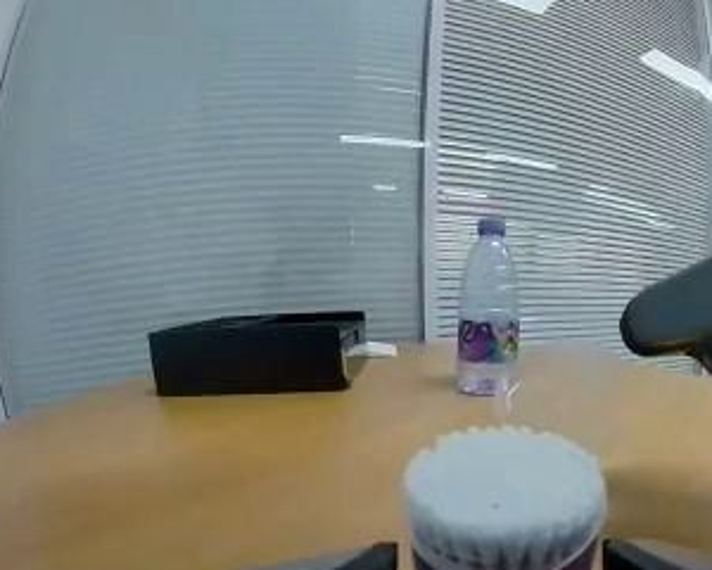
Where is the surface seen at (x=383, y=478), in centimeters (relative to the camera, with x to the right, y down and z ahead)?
(1.1, 12.3, 21.3)

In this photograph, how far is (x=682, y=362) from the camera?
3.014ft

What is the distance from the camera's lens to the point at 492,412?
1.029 ft

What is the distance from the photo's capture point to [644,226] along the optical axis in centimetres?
89.3

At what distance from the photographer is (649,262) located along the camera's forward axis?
0.894 meters

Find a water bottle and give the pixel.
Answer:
[490, 312]

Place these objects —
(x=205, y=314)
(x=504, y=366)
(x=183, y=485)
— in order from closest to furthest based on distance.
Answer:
(x=183, y=485) < (x=504, y=366) < (x=205, y=314)

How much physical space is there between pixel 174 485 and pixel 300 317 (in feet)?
1.365

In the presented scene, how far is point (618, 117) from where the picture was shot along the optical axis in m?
0.888

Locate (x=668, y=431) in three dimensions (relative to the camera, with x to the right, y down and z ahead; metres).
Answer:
(0.260, 0.118, 0.207)

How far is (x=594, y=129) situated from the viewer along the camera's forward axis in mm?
882

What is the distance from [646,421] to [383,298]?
25.53 inches

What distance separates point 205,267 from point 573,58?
110.7 centimetres

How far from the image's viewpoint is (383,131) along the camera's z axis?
2.785 ft

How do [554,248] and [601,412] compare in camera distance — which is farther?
[554,248]

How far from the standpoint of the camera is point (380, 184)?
33.38 inches

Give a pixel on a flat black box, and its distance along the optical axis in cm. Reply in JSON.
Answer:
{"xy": [259, 355], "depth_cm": 44.6}

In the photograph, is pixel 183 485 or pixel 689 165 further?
pixel 689 165

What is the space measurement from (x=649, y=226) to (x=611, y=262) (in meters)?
0.210

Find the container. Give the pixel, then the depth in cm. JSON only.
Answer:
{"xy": [504, 566], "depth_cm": 5.5}
